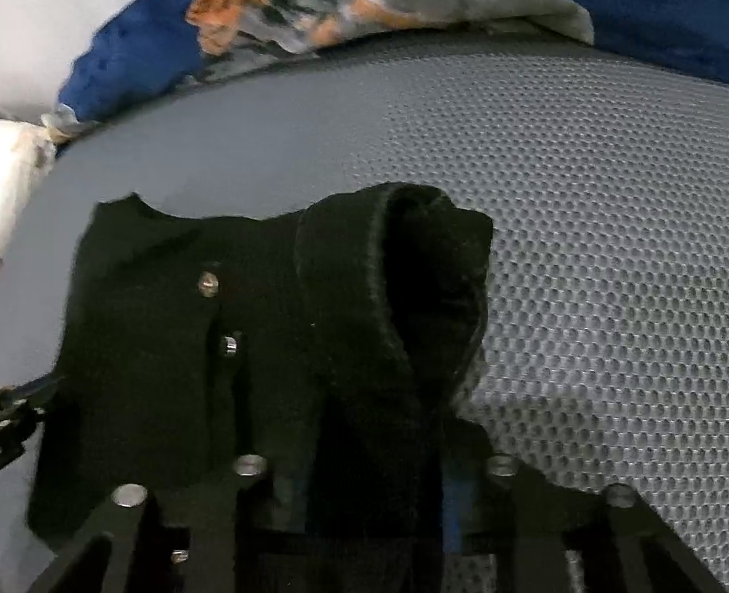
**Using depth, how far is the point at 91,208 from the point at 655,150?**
approx. 42.8 centimeters

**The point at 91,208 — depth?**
approx. 31.0 centimeters

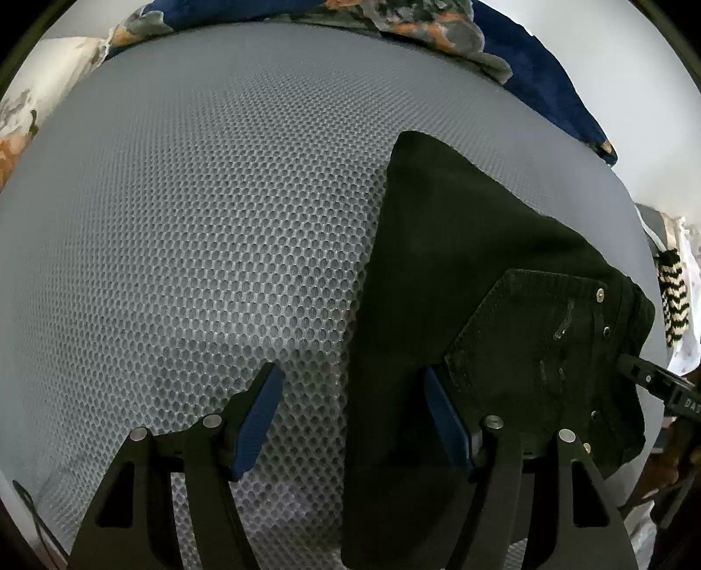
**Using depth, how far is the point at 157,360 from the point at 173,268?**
approx. 4.7 centimeters

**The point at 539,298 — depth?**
approx. 12.6 centimeters

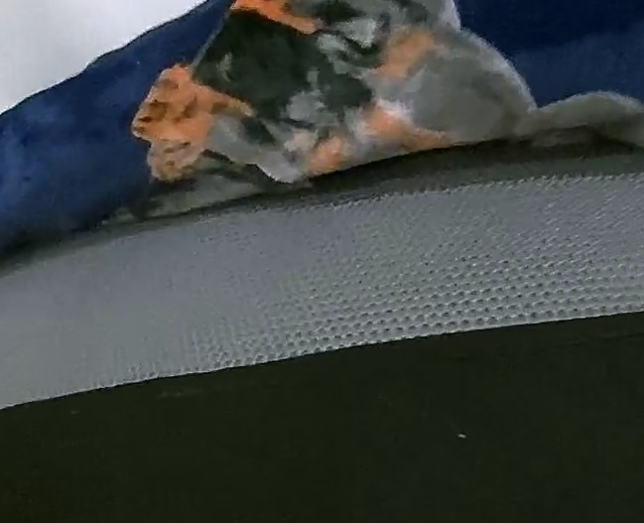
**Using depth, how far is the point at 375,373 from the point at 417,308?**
approx. 3.7 centimeters

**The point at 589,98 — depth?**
approx. 25.3 centimeters

